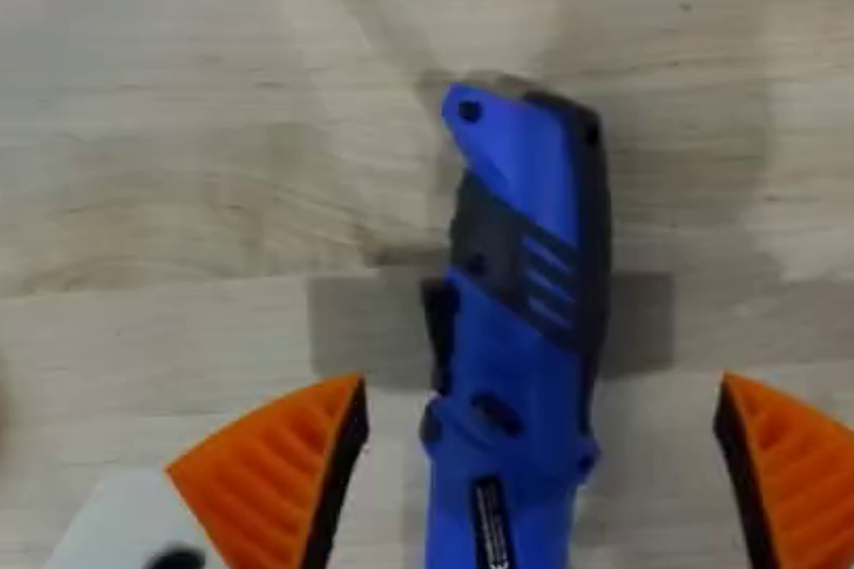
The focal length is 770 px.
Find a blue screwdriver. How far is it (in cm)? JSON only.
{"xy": [514, 318], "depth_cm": 21.4}
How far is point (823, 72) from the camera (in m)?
0.228
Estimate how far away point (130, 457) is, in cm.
26.8
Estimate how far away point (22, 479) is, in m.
0.271
